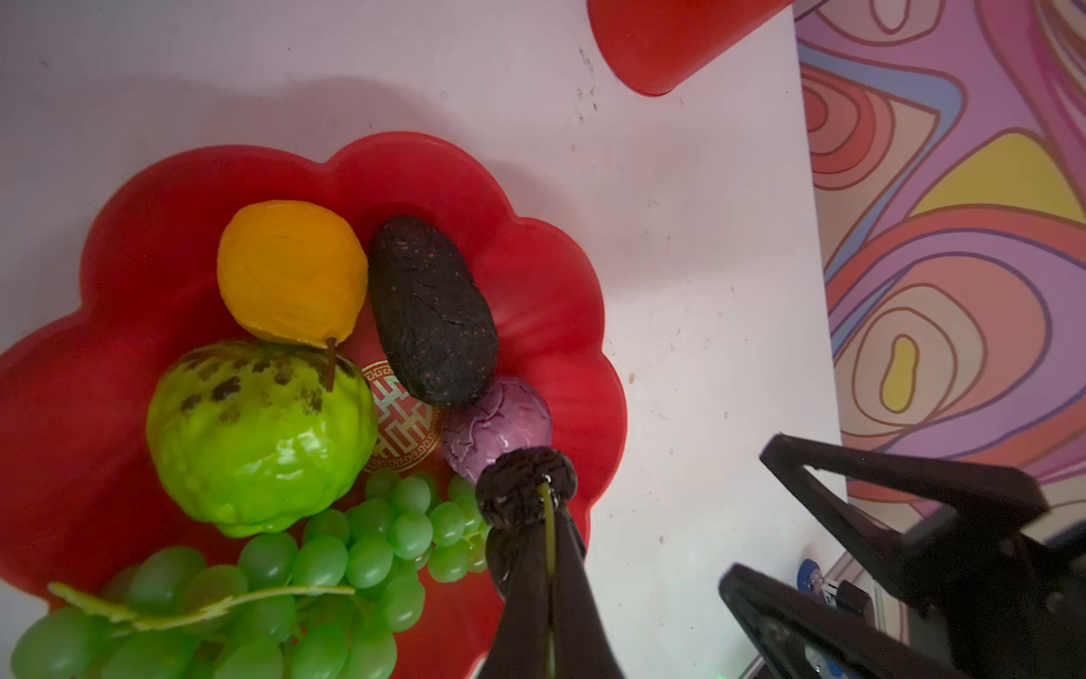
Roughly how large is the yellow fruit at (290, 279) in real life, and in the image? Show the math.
Actual size ≈ 5.2 cm
Edges: (283, 342), (300, 201)
Size in pixels = √((300 - 283)² + (342 - 201)²) = 142 px
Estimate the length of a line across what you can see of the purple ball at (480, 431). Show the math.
Actual size ≈ 5.8 cm
Edges: (444, 451), (543, 400)
Size in pixels = √((543 - 444)² + (451 - 400)²) = 111 px
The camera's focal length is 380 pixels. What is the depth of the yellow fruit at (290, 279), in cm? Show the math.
Depth = focal length × actual size / size in pixels = 380 × 5.2 / 142 = 13.9 cm
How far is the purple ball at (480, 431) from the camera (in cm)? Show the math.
Depth = focal length × actual size / size in pixels = 380 × 5.8 / 111 = 19.9 cm
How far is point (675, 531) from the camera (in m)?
0.334
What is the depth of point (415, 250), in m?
0.173
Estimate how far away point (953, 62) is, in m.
0.366
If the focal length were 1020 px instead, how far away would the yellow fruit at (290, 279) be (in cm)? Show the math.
Depth = focal length × actual size / size in pixels = 1020 × 5.2 / 142 = 37.4 cm
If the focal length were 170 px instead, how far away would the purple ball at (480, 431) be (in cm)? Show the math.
Depth = focal length × actual size / size in pixels = 170 × 5.8 / 111 = 8.9 cm
